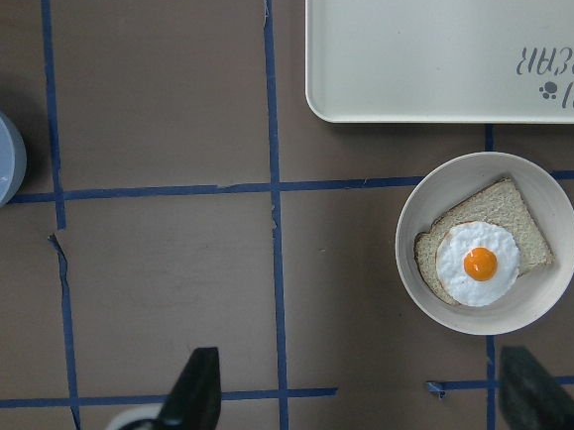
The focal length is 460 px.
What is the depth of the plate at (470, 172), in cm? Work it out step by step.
Physical span: about 19.6 cm
Edge pixels: (487, 153), (487, 334)
Span in pixels = 334 - 153 = 181 px
Distance = focal length * physical span / span in pixels = 460 * 19.6 / 181 = 49.8 cm
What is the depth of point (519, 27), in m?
0.50
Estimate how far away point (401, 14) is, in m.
0.50
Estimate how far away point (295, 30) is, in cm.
49.9
